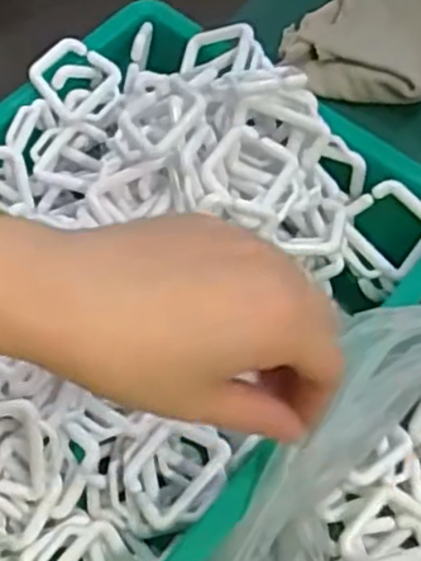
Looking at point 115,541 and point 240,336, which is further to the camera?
point 115,541

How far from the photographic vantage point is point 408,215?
18.01 inches

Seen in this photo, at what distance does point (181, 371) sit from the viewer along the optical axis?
26.6cm

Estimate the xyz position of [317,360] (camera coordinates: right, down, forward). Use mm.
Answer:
(39, 30, 284)

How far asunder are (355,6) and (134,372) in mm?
474

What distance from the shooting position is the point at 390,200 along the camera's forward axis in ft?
1.504

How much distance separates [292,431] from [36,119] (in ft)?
0.838

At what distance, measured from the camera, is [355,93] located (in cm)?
60.1

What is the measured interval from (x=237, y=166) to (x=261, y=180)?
0.054ft

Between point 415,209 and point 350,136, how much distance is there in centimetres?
6.0

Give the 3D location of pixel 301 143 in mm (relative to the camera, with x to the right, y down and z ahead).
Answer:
(51, -77, 436)

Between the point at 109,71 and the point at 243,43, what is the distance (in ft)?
0.285

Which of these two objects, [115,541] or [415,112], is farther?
[415,112]

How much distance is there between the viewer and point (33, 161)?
44.7 centimetres

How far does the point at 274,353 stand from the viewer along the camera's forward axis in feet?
0.895

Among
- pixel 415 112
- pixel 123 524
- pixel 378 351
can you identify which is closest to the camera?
pixel 378 351

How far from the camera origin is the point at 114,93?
1.579 ft

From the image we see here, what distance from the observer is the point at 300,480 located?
36.0 cm

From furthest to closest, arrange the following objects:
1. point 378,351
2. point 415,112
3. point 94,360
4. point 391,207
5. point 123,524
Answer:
point 415,112, point 391,207, point 123,524, point 378,351, point 94,360

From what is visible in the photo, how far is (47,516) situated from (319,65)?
1.349 feet

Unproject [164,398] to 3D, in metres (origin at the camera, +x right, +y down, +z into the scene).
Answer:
(-0.017, 0.043, 0.273)

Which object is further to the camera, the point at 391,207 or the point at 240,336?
the point at 391,207

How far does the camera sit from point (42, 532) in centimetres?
37.5
